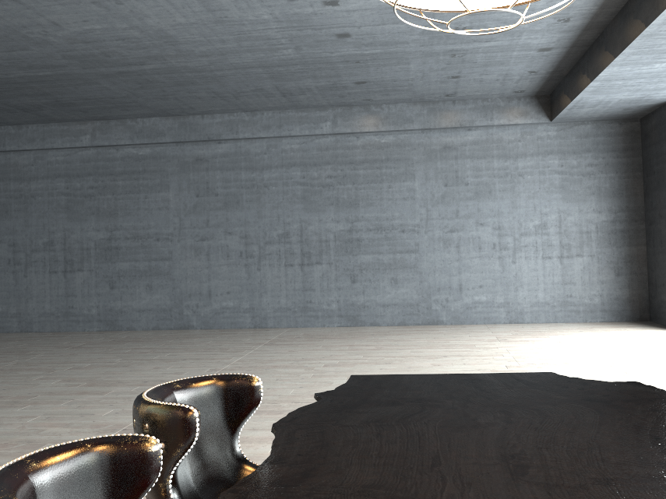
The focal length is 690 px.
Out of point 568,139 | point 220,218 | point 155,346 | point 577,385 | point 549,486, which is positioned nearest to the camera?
point 549,486

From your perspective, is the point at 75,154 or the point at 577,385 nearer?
the point at 577,385

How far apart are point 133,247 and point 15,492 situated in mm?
13486

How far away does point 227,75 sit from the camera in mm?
10905

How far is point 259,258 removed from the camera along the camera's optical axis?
13.9 meters

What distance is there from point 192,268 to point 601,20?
8893 millimetres

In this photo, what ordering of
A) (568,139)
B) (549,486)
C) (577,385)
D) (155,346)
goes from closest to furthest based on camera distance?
(549,486), (577,385), (155,346), (568,139)

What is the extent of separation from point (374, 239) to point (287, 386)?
6232mm

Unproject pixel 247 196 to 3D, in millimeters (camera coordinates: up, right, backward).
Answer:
(1070, -1729, -13914)

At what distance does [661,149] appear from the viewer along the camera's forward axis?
11.9 metres

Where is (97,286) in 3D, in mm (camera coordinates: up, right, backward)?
(-753, -4859, -14320)

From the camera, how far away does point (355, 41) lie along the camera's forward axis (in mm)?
9316

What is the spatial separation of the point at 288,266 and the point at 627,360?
6.93 metres

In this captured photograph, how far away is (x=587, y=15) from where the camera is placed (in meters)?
8.51

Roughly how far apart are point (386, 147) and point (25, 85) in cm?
654

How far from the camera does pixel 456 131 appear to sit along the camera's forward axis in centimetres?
1338

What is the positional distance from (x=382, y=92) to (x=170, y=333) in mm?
6125

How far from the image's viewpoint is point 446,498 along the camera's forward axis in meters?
1.56

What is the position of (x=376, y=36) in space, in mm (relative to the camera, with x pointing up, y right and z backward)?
(2841, 580, -9105)

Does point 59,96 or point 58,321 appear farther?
point 58,321

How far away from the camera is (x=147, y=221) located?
46.5 feet

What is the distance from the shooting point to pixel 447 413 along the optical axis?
2.35m

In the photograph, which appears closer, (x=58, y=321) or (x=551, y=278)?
(x=551, y=278)
